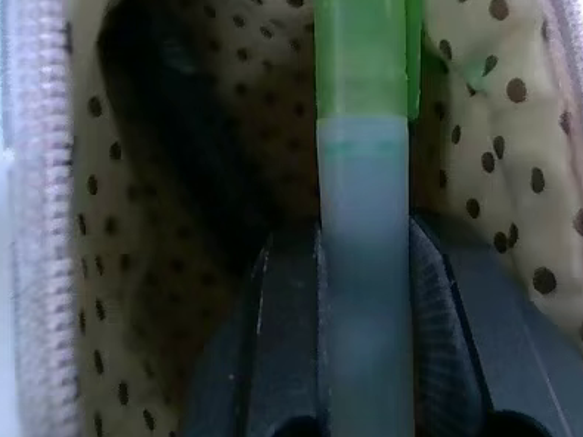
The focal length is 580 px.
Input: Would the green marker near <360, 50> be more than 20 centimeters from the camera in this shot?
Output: No
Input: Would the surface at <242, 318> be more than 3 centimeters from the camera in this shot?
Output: Yes
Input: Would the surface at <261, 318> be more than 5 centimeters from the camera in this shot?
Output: Yes
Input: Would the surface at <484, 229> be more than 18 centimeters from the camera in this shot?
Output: No
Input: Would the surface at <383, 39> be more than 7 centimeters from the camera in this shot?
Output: Yes
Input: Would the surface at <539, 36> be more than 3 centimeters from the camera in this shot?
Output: Yes
